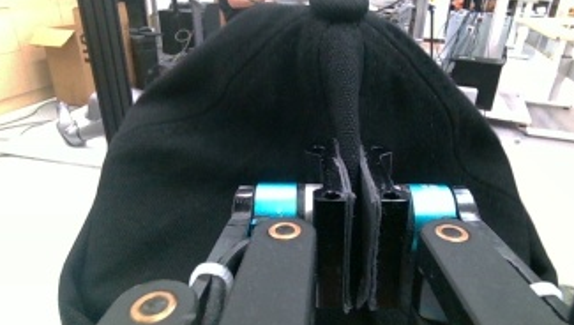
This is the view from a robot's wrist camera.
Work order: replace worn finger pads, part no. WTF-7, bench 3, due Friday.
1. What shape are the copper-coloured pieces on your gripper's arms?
Round, like rings
2. What's the distance to the surface at (120, 43) from the camera position?
1.24 m
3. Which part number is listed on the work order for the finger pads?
WTF-7
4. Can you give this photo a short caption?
Gripper holding a black cap
5. camera distance: the surface at (90, 181) less than the surface at (82, 60)? (Y/N)
Y
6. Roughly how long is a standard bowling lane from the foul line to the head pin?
It is about 18 metres, or 60 feet, long.
7. is the surface at (474, 20) behind the hat at (198, 143) depth-wise
(Y/N)
Y
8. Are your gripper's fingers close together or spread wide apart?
Close together
